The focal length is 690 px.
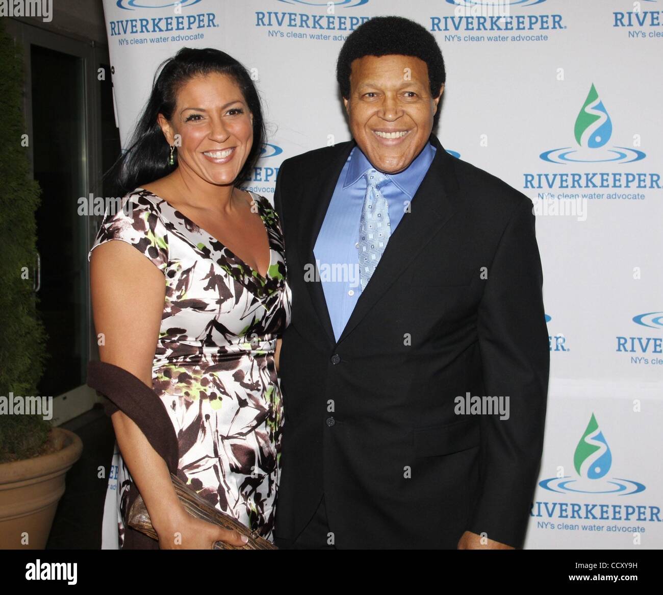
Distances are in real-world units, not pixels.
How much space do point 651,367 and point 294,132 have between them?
1.83m

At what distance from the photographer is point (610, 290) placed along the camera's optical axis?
292 centimetres

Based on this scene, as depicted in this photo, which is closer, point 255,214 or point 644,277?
point 255,214

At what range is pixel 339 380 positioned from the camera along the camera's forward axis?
6.21 ft

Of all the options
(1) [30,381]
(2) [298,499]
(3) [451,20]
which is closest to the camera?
(2) [298,499]

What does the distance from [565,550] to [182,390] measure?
2.06 metres

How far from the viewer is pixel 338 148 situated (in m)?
2.25

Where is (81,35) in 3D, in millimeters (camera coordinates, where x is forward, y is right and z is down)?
(5676, -2050, -2147)

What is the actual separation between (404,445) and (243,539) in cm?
49

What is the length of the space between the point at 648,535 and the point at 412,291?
6.49 feet

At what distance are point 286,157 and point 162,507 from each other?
177cm

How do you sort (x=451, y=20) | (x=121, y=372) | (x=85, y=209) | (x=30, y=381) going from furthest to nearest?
(x=85, y=209)
(x=30, y=381)
(x=451, y=20)
(x=121, y=372)

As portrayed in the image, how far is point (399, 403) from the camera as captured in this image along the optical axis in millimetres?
1880

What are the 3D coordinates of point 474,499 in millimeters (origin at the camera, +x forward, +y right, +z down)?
(1977, 408, 578)

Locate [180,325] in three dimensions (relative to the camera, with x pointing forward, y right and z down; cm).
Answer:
(179, -39, 7)

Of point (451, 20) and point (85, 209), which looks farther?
point (85, 209)

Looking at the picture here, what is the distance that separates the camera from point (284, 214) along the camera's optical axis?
2211 millimetres

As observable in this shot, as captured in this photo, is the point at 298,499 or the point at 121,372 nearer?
the point at 121,372

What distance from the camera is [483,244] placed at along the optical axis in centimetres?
186

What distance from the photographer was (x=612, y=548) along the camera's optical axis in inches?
120

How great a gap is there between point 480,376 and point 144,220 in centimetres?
103

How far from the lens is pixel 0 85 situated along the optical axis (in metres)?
3.22

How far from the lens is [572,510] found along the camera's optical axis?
10.1ft
